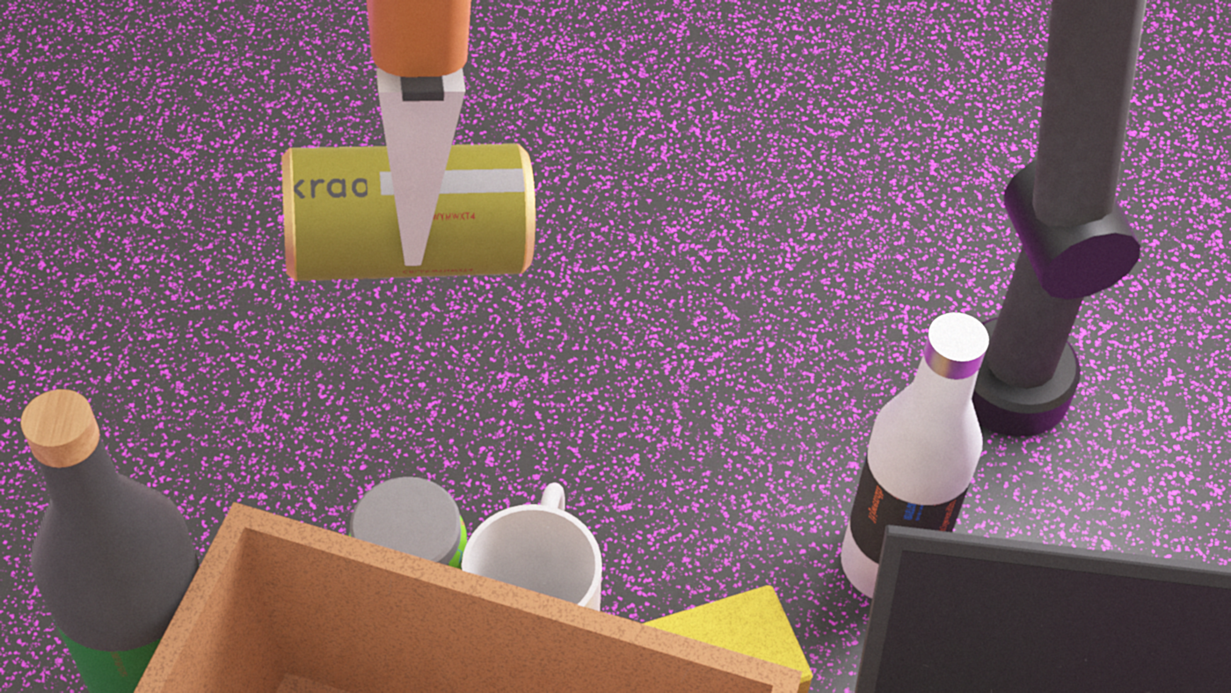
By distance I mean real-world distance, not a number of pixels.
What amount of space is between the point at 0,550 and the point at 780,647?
0.476 meters

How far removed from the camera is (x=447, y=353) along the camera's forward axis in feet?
3.839

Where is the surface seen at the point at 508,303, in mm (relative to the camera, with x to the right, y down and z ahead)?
(-72, -29, 1196)

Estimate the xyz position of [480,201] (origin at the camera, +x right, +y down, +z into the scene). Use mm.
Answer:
(-66, -71, 863)

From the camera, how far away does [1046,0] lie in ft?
4.552

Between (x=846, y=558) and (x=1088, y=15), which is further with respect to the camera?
(x=846, y=558)

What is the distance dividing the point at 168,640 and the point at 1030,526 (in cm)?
53.8

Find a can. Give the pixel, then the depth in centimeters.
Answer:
(364, 219), 85.3 centimeters

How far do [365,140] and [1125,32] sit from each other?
59.8 centimetres

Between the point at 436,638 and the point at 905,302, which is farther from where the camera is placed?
the point at 905,302

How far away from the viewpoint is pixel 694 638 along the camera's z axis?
101.7 cm

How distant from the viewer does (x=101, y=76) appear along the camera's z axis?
1312mm

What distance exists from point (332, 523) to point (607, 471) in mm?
174

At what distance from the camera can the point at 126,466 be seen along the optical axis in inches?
43.75

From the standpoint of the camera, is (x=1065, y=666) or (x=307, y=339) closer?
(x=1065, y=666)

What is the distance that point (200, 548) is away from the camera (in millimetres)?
1078

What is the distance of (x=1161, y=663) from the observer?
0.887 meters

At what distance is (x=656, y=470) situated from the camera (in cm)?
112.0
